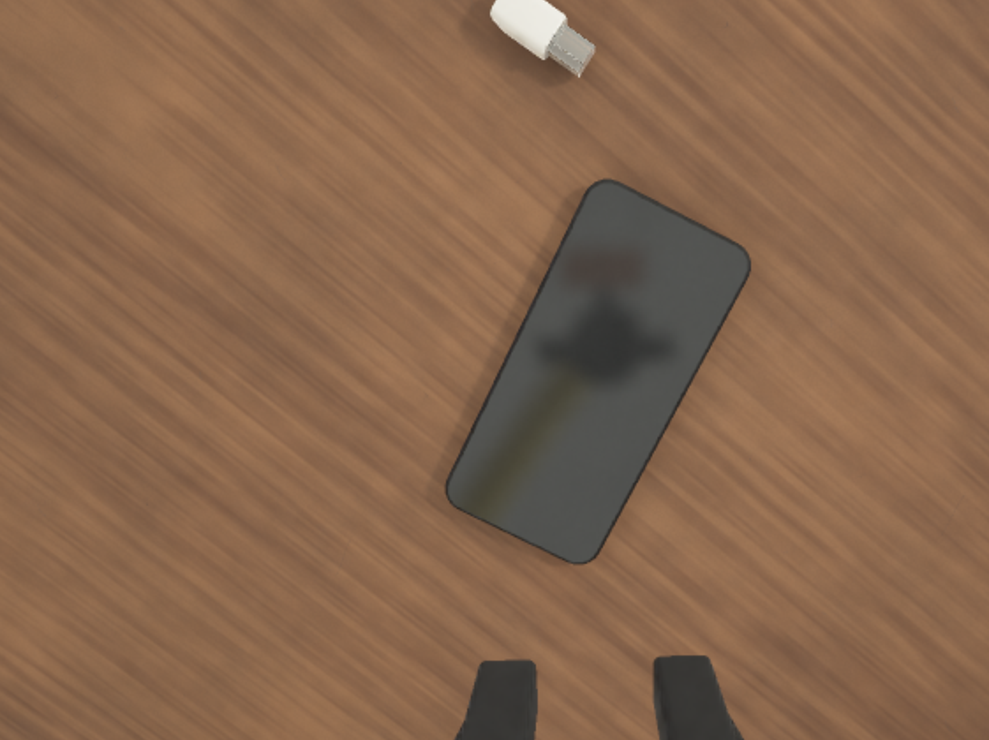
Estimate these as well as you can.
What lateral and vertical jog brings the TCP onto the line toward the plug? left by 0.7 in; up by 6.2 in
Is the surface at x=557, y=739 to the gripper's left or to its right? left
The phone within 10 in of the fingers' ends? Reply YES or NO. YES
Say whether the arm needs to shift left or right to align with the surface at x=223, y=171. left
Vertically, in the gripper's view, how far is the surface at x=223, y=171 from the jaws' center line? up by 4.3 in
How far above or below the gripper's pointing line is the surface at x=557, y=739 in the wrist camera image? down by 6.1 in
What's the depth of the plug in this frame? 10.6 in
